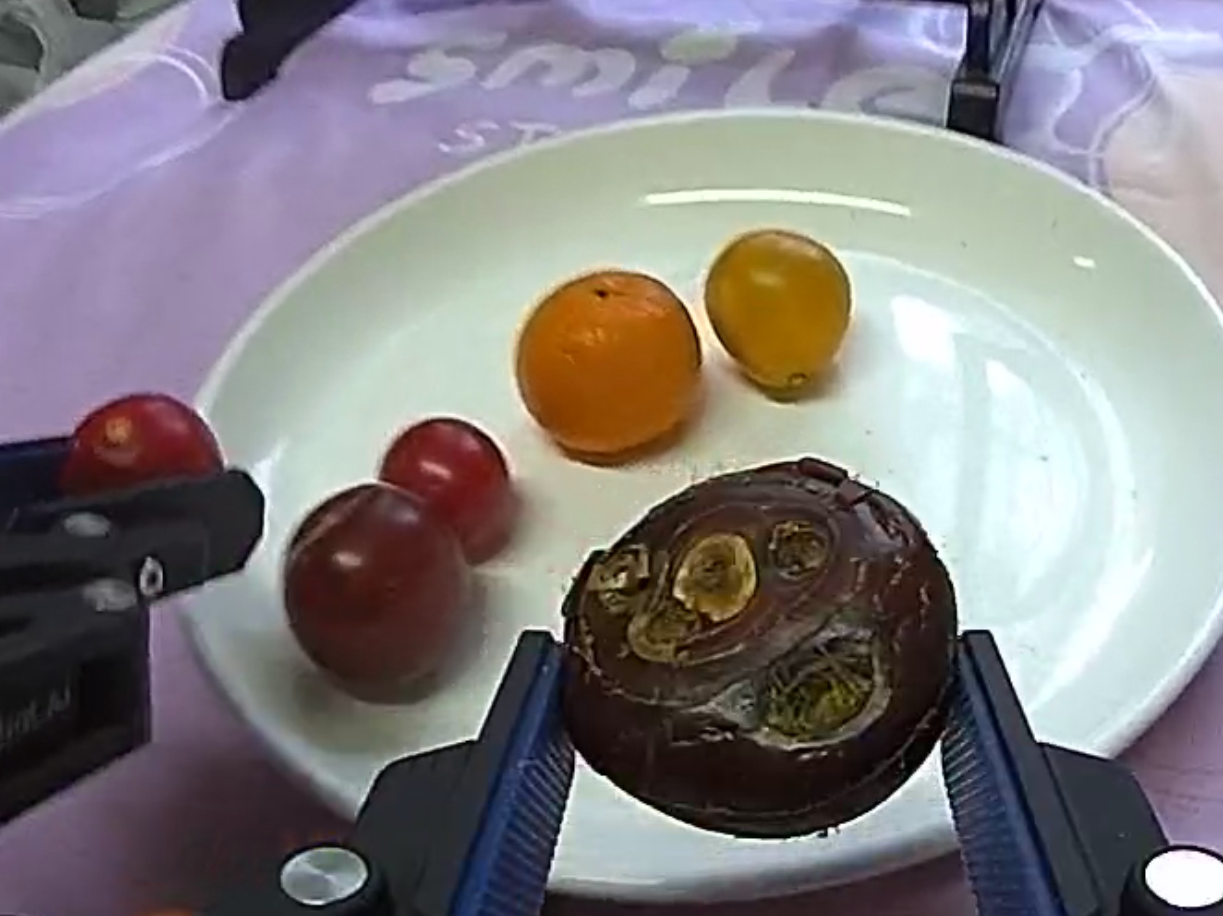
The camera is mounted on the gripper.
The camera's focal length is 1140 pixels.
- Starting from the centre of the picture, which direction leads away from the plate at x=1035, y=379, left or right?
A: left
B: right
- A
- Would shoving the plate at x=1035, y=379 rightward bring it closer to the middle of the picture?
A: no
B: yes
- A
